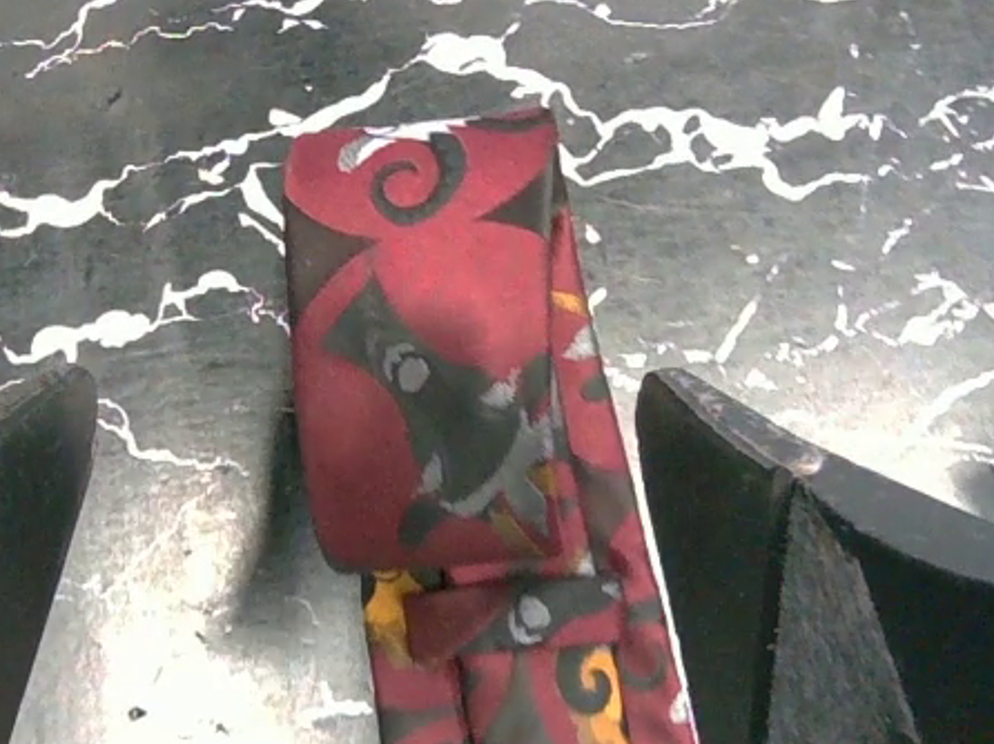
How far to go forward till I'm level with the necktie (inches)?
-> 0.3 inches.
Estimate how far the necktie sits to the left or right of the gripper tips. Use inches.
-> 0.7 inches right.
